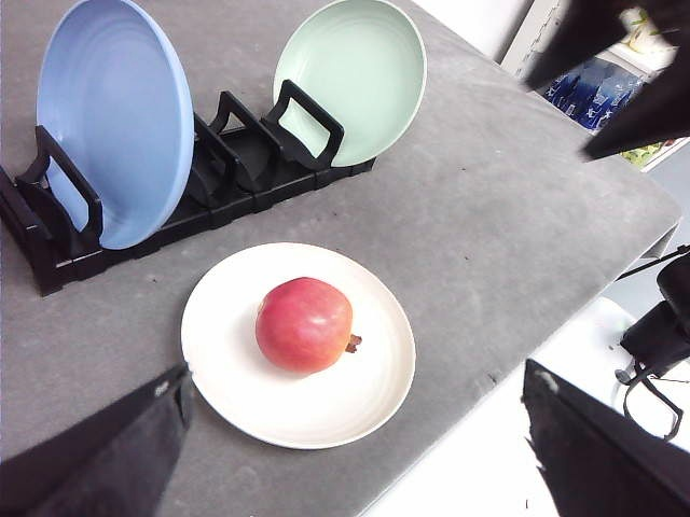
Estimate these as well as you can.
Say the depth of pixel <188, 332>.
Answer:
396 mm
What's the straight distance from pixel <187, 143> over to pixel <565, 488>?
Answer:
334 mm
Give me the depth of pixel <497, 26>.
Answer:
1617 mm
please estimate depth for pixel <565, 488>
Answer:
102 mm
